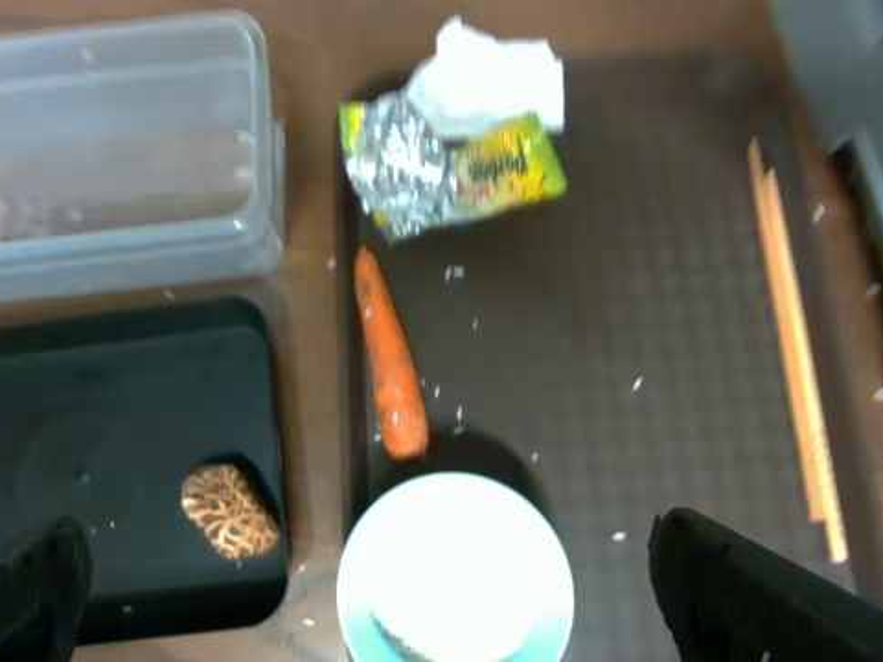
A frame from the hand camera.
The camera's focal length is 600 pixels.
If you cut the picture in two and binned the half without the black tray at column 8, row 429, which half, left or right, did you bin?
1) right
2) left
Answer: 1)
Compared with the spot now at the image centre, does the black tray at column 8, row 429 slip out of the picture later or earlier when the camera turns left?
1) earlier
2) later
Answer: 2)
